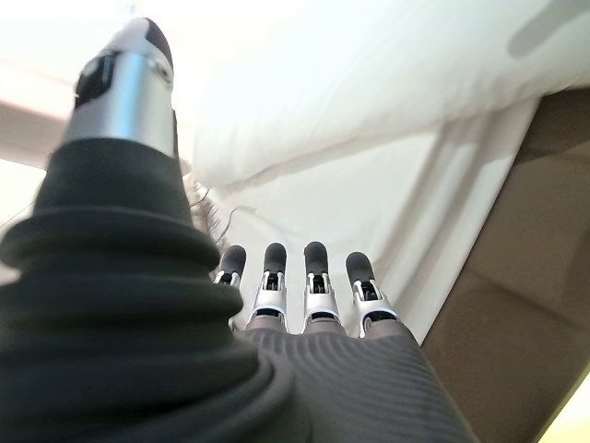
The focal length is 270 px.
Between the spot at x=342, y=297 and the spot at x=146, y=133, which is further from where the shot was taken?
the spot at x=342, y=297
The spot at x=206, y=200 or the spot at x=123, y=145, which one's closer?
the spot at x=123, y=145
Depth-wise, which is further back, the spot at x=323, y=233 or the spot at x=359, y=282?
the spot at x=323, y=233
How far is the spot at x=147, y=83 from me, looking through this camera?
0.068 m
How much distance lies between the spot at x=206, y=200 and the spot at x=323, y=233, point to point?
0.802 m
